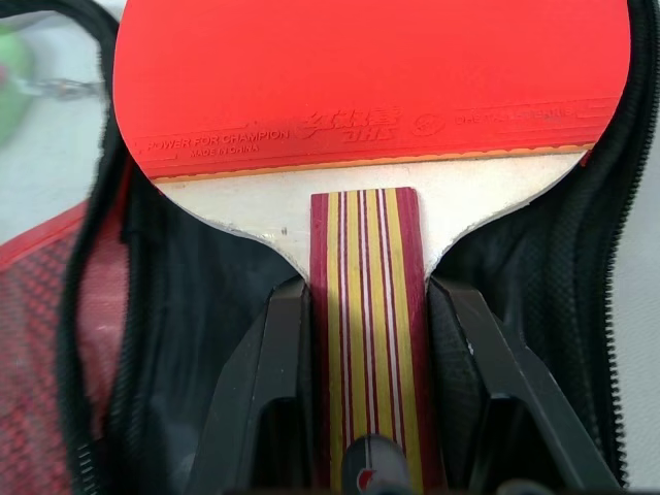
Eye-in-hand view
point [588, 337] depth estimate (centimeters): 10
measured depth of point [443, 340] (centimeters): 7
point [329, 142] distance from lens (centimeters): 11
viewer distance to point [345, 461] (centimeters): 7
depth to point [444, 428] (centimeters): 7
point [256, 97] depth (from camera) (centimeters): 11
